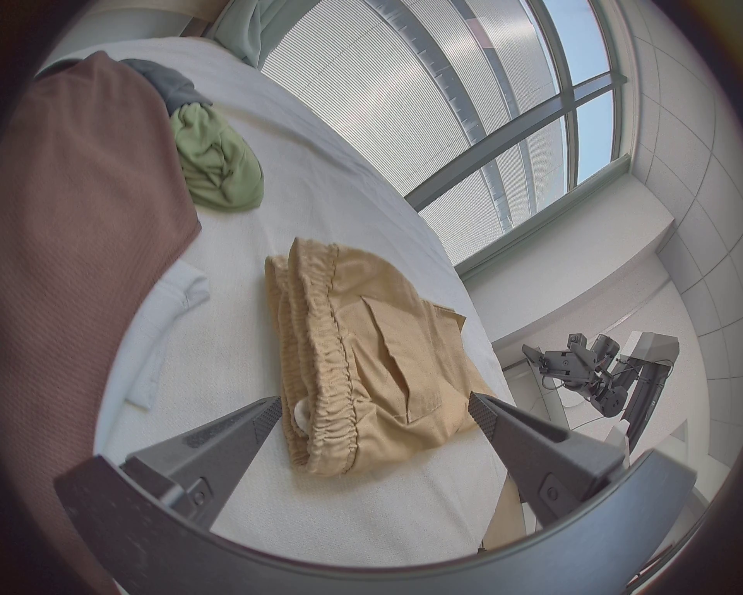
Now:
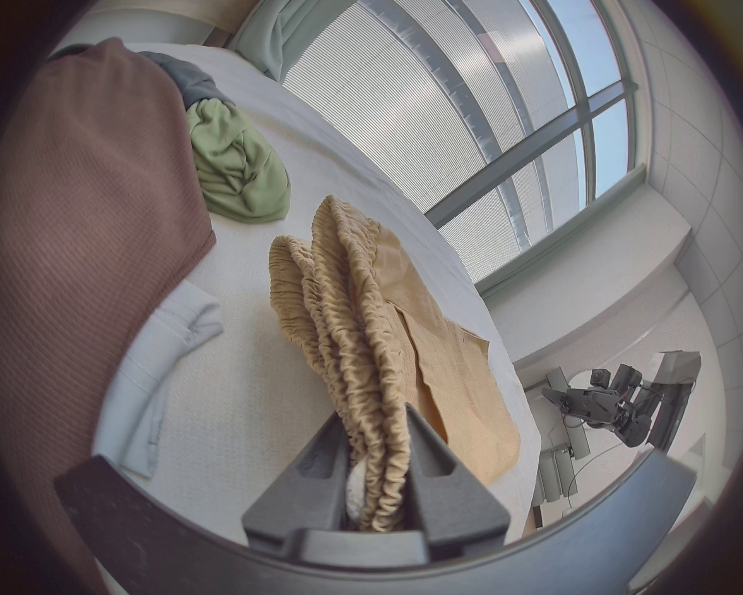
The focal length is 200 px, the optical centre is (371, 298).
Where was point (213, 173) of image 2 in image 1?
[196, 171]
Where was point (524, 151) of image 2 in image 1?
[509, 134]
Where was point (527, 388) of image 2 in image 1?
[507, 367]
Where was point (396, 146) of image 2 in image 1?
[379, 128]
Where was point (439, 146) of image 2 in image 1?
[421, 128]
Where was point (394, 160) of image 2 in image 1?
[377, 141]
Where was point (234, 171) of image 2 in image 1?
[214, 168]
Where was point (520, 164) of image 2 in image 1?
[504, 147]
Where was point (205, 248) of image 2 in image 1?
[193, 235]
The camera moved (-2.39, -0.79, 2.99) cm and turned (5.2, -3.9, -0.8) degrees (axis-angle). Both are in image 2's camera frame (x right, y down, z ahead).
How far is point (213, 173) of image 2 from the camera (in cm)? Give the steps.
Match in image 1: (196, 171)
Lens distortion: too large to triangulate
Depth ≈ 10.6 cm
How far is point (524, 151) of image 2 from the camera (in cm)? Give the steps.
Match in image 1: (509, 134)
Lens distortion: too large to triangulate
Depth ≈ 95.6 cm
